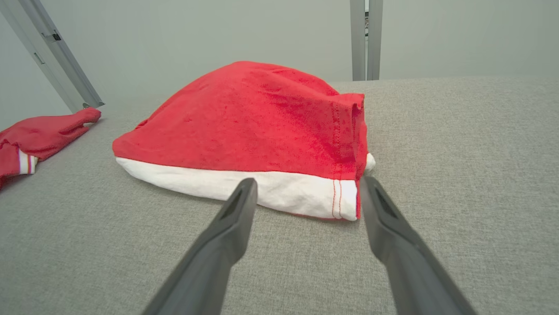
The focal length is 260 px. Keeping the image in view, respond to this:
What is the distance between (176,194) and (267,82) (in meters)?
0.148

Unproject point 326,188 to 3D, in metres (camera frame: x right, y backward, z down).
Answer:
(0.037, -0.200, 0.024)

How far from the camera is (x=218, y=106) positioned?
26.7 cm

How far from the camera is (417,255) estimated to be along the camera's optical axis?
0.069 meters

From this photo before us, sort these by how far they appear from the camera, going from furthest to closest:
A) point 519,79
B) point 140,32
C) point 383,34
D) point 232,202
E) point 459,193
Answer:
point 140,32
point 383,34
point 519,79
point 459,193
point 232,202

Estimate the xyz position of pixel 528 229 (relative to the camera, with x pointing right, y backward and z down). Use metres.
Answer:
(0.181, -0.167, 0.052)

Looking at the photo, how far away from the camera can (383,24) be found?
63.1 centimetres

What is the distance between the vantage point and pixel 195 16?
752mm

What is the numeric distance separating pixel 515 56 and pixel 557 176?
0.578 metres

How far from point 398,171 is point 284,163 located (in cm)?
10.7

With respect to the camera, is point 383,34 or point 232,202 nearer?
point 232,202

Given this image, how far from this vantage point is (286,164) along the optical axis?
224 millimetres

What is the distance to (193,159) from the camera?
259 mm

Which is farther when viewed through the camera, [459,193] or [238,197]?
[459,193]

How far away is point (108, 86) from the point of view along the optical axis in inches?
39.35

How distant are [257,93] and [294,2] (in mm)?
519

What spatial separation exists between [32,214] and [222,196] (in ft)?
0.822

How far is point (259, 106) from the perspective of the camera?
0.256 metres

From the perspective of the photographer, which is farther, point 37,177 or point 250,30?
point 250,30

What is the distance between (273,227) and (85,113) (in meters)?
0.441

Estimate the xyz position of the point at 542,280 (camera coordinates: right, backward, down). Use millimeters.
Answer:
(166, -142, 78)

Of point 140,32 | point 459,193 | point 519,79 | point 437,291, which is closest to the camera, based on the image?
point 437,291

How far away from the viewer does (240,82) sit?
271 mm
